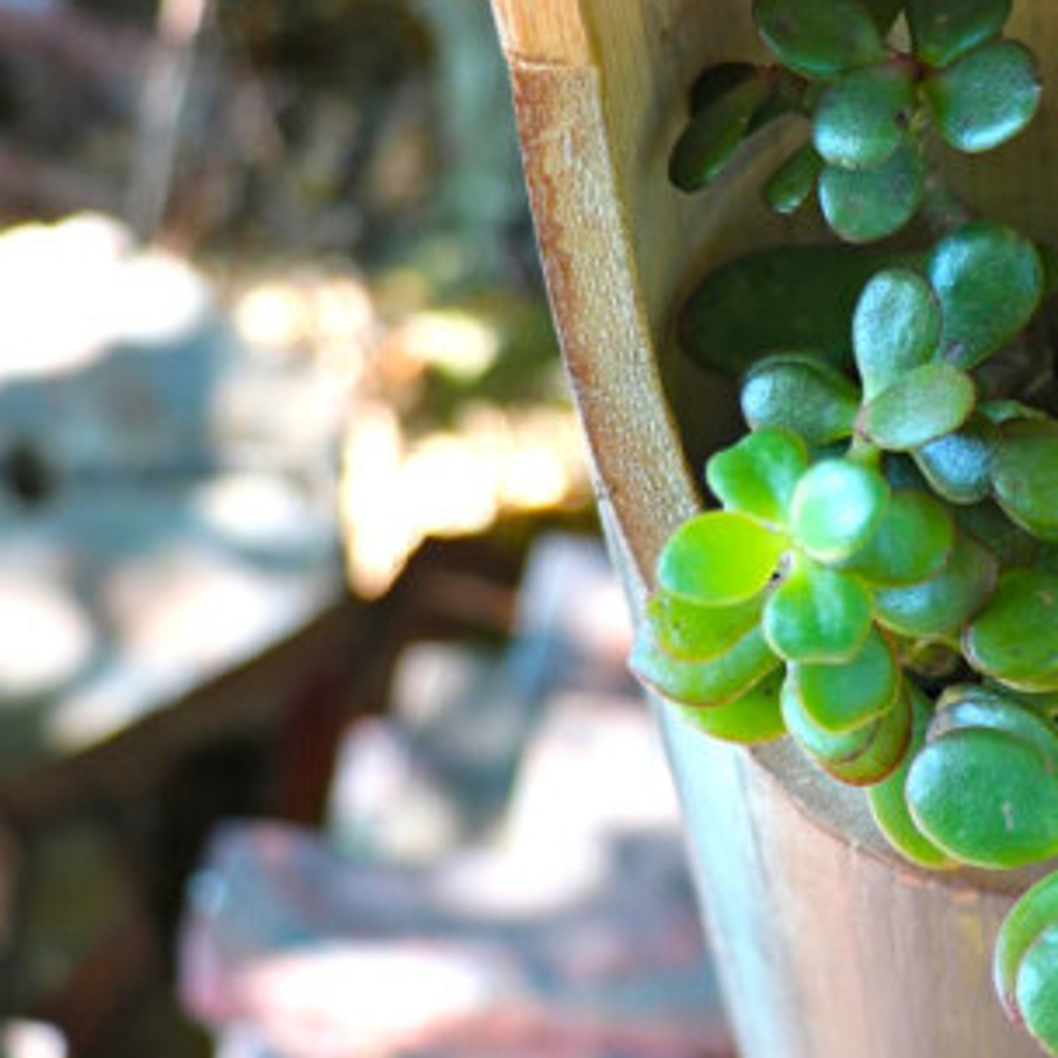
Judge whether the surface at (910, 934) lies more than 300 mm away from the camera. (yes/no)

Yes

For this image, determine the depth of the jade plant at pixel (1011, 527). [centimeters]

38.1 cm

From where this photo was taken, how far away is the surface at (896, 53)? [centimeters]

37.5 cm

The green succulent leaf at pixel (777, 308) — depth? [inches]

15.4 in

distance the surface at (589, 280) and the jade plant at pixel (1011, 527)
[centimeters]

5.1 cm

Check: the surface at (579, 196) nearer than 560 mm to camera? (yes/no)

Yes

